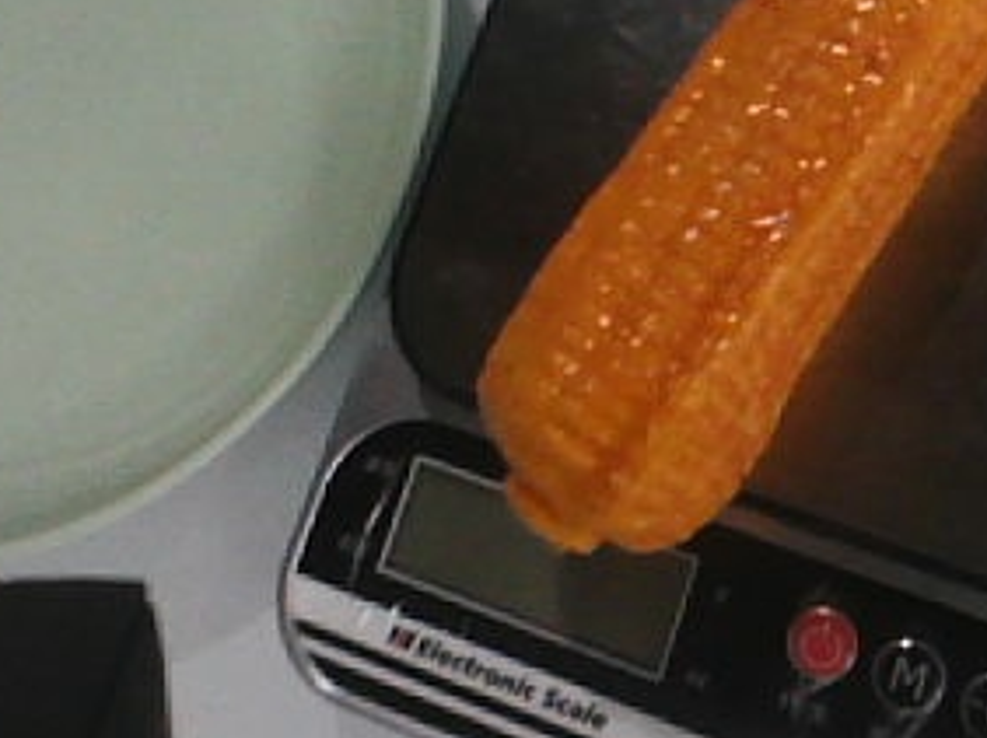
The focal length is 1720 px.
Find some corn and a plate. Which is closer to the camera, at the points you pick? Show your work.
Corn: pixel (659, 337), depth ~ 24.8 cm
Plate: pixel (8, 54), depth ~ 36.9 cm
Compare the depths: 24.8 < 36.9
Answer: corn
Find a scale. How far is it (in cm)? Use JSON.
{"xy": [785, 694], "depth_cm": 28.4}
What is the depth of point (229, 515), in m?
0.341
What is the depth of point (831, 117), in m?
0.251
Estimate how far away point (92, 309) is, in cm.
34.9
